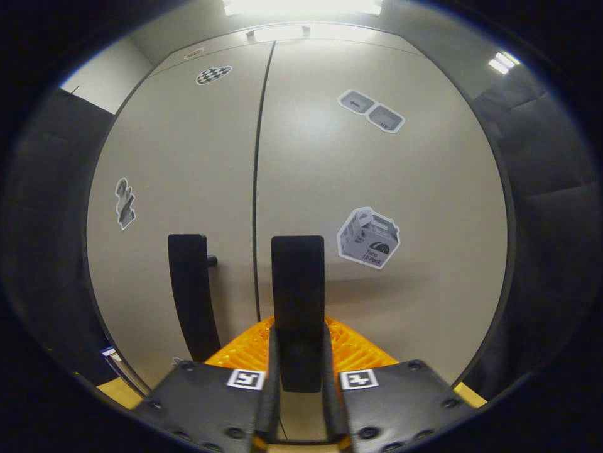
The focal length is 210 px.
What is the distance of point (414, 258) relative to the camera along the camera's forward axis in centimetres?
13.6

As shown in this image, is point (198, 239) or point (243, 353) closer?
point (243, 353)

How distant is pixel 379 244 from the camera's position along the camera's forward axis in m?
0.139

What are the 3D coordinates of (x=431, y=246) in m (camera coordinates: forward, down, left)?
(0.136, 0.017, -0.104)

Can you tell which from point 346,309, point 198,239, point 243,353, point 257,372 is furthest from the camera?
point 346,309

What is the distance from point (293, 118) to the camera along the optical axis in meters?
0.150

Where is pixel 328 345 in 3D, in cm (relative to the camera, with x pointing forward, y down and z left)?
(9.1, 7.2, -1.5)

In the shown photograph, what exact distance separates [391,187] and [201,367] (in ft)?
0.567

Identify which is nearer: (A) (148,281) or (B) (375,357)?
(B) (375,357)

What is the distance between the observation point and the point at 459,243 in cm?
13.4

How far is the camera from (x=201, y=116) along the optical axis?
155 mm

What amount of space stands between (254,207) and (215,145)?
0.076 meters

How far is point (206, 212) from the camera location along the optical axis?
147 millimetres

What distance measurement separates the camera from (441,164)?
0.140 m

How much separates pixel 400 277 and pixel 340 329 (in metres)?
0.065

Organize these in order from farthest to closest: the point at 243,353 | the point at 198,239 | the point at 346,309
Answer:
1. the point at 346,309
2. the point at 198,239
3. the point at 243,353

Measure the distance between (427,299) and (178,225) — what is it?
0.721ft

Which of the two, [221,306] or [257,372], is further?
[221,306]

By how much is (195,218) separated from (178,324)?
0.379ft

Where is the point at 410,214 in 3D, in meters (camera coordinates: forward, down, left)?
(0.139, -0.011, -0.084)

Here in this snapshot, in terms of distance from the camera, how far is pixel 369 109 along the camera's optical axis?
14.7 cm

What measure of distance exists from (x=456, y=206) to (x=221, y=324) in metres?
0.232

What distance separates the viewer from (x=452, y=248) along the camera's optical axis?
134mm
